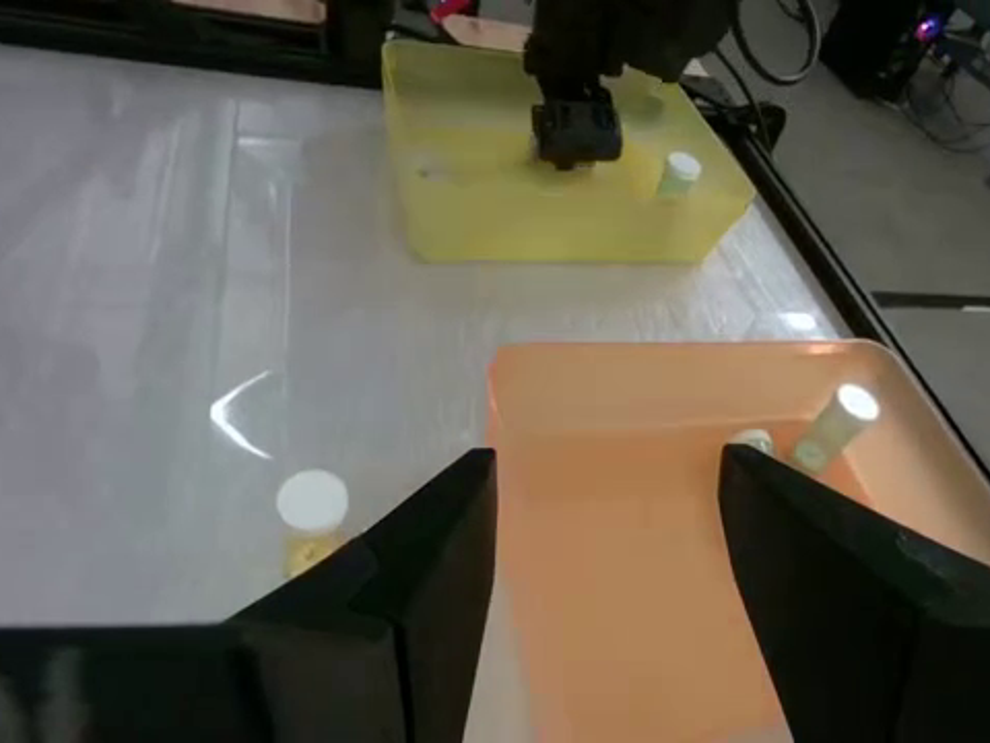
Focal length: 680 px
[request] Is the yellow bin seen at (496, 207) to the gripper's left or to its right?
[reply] Going by the photo, left.
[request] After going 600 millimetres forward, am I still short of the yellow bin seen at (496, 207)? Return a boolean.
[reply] false
